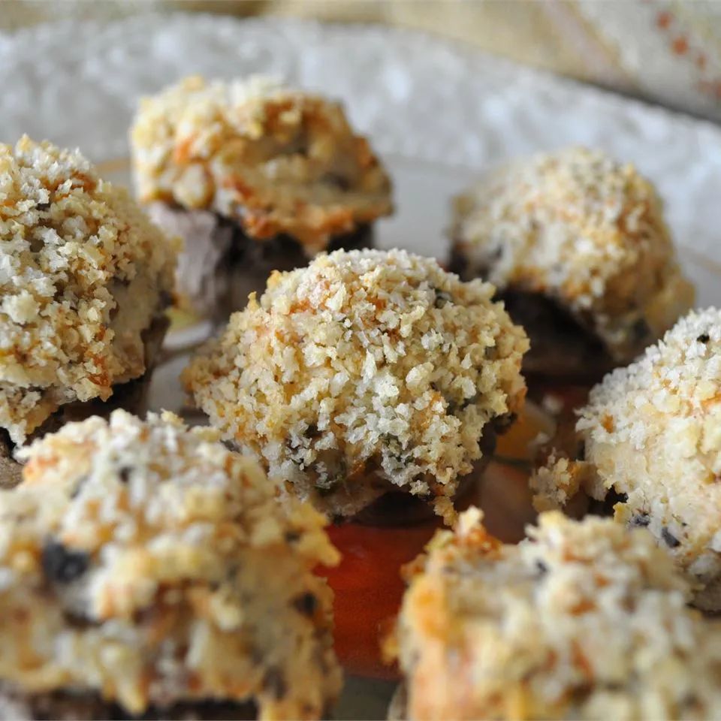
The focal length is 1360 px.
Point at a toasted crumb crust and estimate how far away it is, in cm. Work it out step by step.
Location: (363, 376)
Opposite edges: (189, 391), (520, 364)
Size in pixels = sqrt((520 - 189)^2 + (391 - 364)^2) = 332 px
True size: about 4.0 cm
Depth = focal length * true size / size in pixels = 1360 * 4.0 / 332 = 16.4 cm
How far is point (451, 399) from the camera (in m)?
0.166
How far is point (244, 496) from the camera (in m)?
0.139
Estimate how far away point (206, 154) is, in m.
0.199
